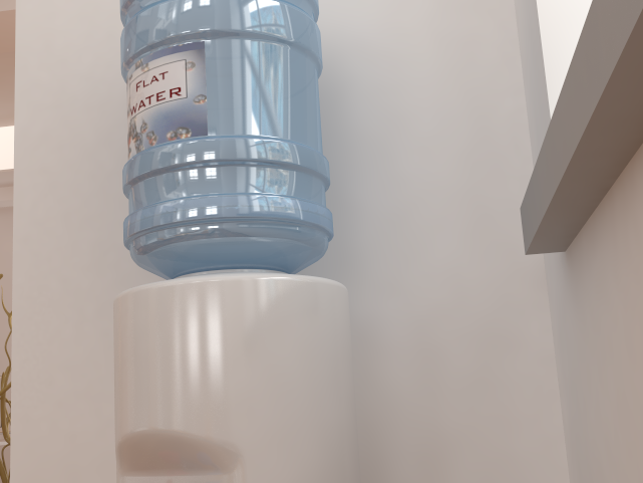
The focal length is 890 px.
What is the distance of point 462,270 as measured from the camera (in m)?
1.79

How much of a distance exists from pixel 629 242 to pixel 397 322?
823 millimetres

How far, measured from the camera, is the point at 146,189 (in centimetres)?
149

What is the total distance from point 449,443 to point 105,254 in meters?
0.82

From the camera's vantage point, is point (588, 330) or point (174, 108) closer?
point (588, 330)

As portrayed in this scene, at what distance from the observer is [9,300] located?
8.73 metres

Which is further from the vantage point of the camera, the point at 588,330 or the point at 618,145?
the point at 588,330

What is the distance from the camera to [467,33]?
1.89 meters

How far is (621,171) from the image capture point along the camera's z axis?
100 centimetres

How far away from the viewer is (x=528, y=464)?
1702 mm

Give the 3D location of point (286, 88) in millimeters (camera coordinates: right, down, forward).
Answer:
(-60, -261, 1522)

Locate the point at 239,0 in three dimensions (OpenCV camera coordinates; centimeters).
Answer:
(-14, -41, 150)

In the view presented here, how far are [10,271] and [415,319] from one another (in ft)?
25.4

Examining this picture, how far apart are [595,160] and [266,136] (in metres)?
0.65

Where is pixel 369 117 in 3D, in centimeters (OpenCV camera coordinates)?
(10, -26, 188)

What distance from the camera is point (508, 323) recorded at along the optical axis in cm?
176

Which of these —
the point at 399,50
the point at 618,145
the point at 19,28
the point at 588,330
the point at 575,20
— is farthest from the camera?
the point at 19,28

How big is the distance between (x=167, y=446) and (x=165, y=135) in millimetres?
506

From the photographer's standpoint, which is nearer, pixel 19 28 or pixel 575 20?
pixel 575 20

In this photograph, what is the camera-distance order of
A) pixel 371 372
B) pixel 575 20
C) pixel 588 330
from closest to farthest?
pixel 588 330
pixel 575 20
pixel 371 372

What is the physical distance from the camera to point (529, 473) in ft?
5.57

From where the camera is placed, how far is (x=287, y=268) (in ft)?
5.07

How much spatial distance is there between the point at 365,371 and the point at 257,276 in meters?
0.48
